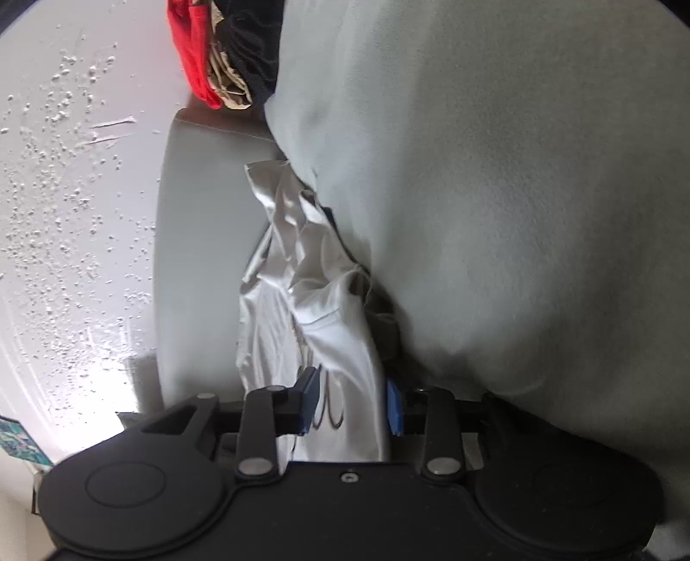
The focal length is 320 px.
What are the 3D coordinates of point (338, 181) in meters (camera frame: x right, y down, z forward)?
(-0.008, -0.069, 0.179)

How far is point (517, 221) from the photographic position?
2.64 inches

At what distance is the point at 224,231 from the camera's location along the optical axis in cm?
51.4

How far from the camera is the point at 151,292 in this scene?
2.340ft

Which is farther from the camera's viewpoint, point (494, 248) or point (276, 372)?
point (276, 372)

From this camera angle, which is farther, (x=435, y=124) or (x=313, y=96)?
(x=313, y=96)

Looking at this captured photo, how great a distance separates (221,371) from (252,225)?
0.383 m

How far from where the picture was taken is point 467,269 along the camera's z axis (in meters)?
0.089

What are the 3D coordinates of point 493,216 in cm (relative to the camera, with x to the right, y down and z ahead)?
(3.6, -2.1, 7.4)

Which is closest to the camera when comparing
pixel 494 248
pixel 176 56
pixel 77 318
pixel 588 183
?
pixel 588 183

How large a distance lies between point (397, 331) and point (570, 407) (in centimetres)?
8.7

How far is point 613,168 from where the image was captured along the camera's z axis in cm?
4.0

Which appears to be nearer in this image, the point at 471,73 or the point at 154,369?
the point at 471,73

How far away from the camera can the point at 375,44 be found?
9.9 centimetres

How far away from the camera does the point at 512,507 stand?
4.1 centimetres

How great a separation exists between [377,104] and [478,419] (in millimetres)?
120

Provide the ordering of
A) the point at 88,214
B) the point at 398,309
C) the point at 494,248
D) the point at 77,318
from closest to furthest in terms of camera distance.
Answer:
the point at 494,248 → the point at 398,309 → the point at 88,214 → the point at 77,318

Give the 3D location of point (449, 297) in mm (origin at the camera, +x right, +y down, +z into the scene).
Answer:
(32, -1, 102)

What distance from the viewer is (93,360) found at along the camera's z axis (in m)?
0.770

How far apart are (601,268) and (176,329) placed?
758 millimetres

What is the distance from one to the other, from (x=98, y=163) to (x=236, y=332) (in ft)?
1.602

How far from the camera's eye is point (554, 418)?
2.64 inches

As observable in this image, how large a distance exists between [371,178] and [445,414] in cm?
10.3
